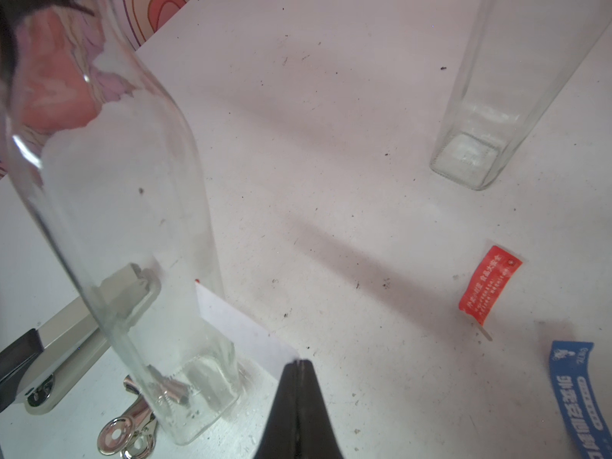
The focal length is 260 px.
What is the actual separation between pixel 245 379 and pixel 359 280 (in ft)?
0.40

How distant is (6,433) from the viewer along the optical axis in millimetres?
236

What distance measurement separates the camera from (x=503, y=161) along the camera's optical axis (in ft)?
0.71

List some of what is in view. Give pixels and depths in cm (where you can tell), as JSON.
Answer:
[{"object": "white label", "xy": [240, 321]}, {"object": "metal clip", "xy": [125, 437], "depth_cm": 18.7}]

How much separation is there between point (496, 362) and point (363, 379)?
92 mm

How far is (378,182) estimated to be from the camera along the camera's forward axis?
25.9cm

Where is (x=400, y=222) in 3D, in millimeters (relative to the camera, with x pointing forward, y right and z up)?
(237, 86, 6)

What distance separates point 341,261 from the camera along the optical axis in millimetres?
234

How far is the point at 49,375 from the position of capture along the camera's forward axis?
0.757 feet

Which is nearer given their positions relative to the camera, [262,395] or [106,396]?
[262,395]

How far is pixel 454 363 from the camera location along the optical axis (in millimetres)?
187

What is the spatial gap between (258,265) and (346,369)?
0.378 feet

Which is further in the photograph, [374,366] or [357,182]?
[357,182]

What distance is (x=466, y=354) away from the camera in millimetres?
188

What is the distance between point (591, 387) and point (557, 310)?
4.4 centimetres

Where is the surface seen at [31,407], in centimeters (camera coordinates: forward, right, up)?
(23.1, -25.3, -15.3)

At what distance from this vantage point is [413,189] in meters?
0.25
